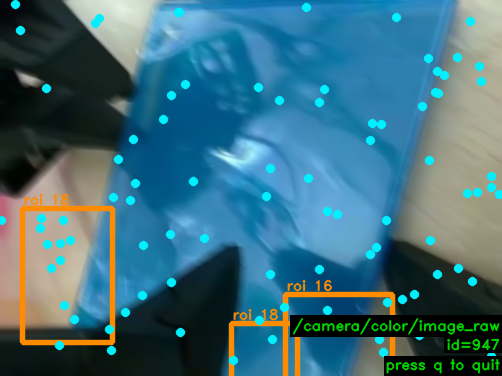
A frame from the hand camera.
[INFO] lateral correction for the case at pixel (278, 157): Left 0.011 m.
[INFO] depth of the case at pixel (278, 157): 0.126 m.
